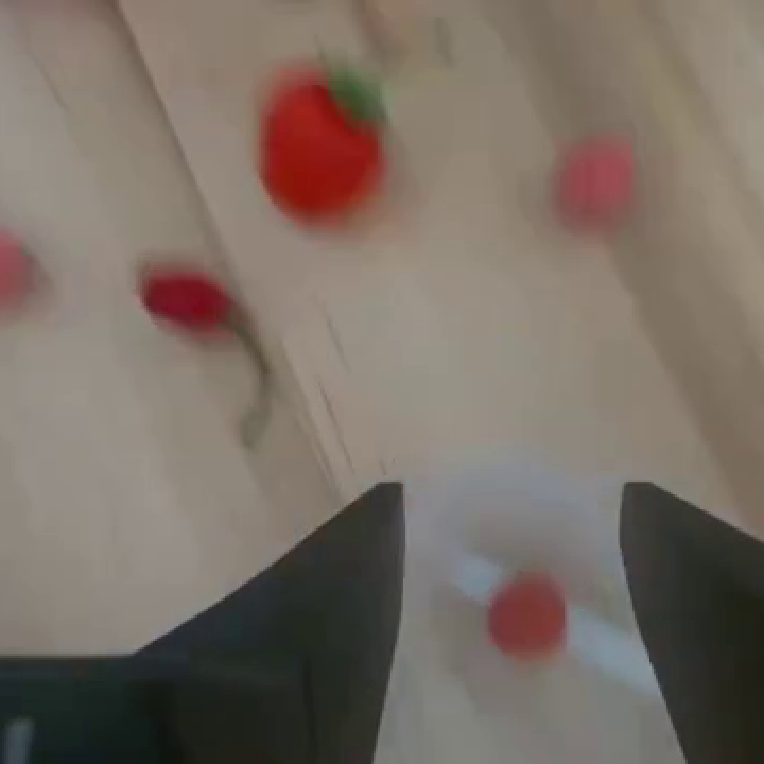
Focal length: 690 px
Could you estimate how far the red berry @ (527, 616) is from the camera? 7.6 inches
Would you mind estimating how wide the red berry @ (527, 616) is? 0.9 inches
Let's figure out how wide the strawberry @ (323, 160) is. 1.4 inches
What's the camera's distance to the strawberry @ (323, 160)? 8.0 inches
